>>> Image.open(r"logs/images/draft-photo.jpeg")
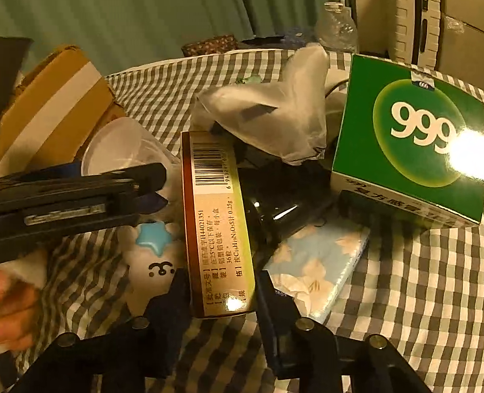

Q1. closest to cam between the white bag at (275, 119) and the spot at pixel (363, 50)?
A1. white bag at (275, 119)

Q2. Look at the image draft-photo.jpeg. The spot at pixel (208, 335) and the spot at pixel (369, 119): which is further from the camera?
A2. spot at pixel (208, 335)

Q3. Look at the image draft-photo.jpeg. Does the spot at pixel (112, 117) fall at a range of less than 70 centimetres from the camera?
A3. Yes.

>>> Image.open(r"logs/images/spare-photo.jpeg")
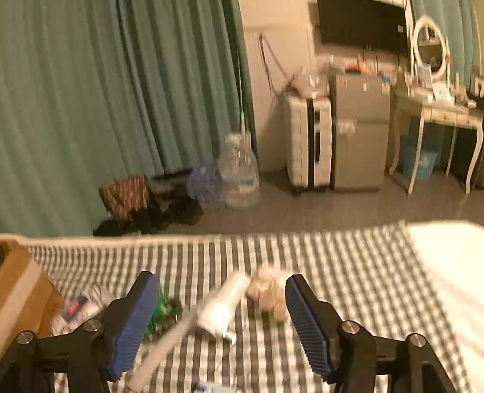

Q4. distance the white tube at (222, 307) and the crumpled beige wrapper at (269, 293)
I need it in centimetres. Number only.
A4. 6.1

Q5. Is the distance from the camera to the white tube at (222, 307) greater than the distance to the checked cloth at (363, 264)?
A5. No.

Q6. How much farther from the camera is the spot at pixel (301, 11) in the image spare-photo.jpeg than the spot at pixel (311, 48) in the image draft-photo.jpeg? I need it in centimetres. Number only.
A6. 126.2

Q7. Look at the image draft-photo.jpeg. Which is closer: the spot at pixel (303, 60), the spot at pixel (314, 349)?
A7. spot at pixel (314, 349)

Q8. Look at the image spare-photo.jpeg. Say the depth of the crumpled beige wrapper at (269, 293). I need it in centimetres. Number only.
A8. 29.4

